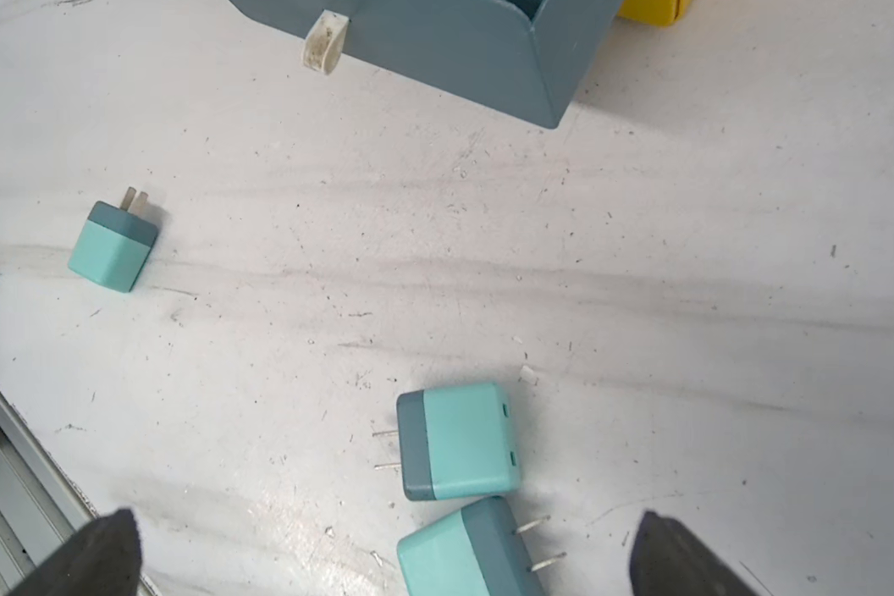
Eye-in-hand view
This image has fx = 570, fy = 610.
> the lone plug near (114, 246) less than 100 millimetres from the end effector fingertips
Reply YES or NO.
NO.
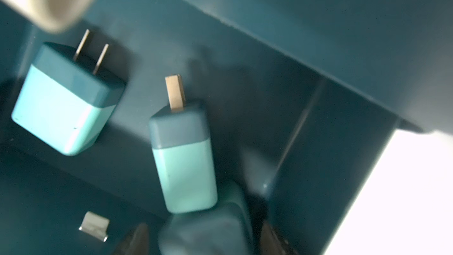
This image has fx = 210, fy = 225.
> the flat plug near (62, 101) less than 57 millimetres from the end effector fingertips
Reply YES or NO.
NO.
